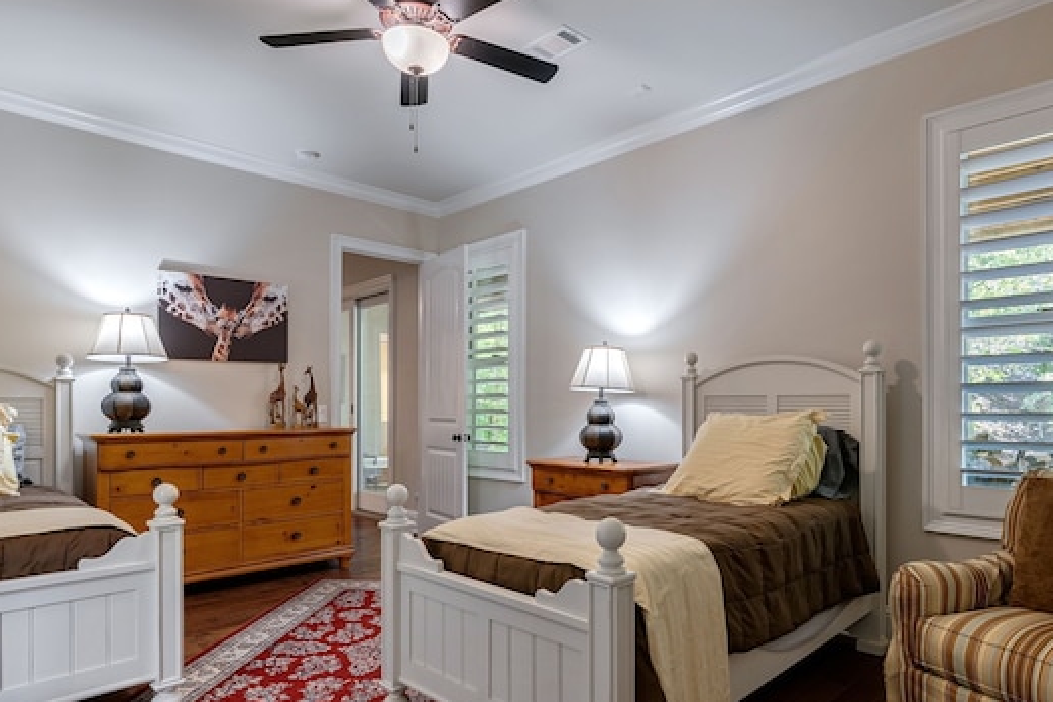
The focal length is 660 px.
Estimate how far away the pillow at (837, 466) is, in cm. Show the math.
Opposite edges: (839, 428), (836, 499)
Physical span ≈ 31.0 cm
Span in the image = sqrt((839 - 836)^2 + (499 - 428)^2) = 71 px
Depth = focal length * physical span / span in the image = 660 * 31.0 / 71 = 288.2 cm
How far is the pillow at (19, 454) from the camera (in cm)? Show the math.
Opposite edges: (16, 422), (26, 486)
Physical span ≈ 30.6 cm
Span in the image = sqrt((26 - 16)^2 + (486 - 422)^2) = 65 px
Depth = focal length * physical span / span in the image = 660 * 30.6 / 65 = 310.7 cm
